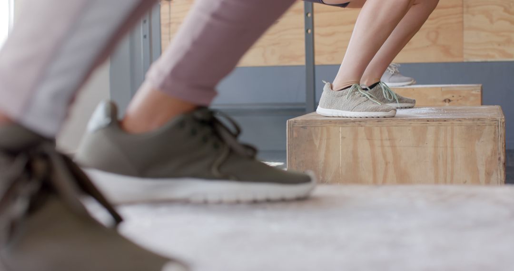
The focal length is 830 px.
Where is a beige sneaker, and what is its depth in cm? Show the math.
Pixel: (352, 103)
Endpoints: (320, 99), (395, 110)
Size in pixels = sqrt((395 - 320)^2 + (110 - 99)^2) = 76 px
Real size: about 25.8 cm
Distance = focal length * real size / size in pixels = 830 * 25.8 / 76 = 281.8 cm
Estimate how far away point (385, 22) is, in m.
2.834
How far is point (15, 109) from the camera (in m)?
1.522
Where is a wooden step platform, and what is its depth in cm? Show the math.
Pixel: (401, 146)
Endpoints: (287, 149), (503, 144)
Size in pixels = sqrt((503 - 287)^2 + (149 - 144)^2) = 216 px
Real size: about 68.8 cm
Distance = focal length * real size / size in pixels = 830 * 68.8 / 216 = 264.4 cm
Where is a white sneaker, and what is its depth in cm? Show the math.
Pixel: (396, 77)
Endpoints: (384, 72), (415, 83)
Size in pixels = sqrt((415 - 384)^2 + (83 - 72)^2) = 33 px
Real size: about 16.5 cm
Distance = focal length * real size / size in pixels = 830 * 16.5 / 33 = 415.0 cm
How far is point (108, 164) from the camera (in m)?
1.715
